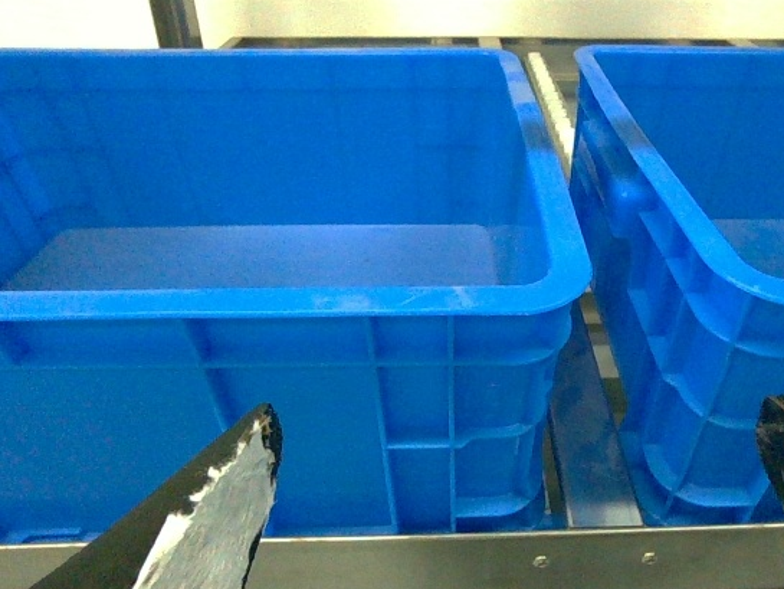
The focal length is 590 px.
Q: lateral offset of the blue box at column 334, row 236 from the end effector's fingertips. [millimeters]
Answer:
129mm to the left
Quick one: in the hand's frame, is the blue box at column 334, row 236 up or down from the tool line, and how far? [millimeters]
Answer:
148mm down
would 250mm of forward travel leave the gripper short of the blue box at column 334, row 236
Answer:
Yes
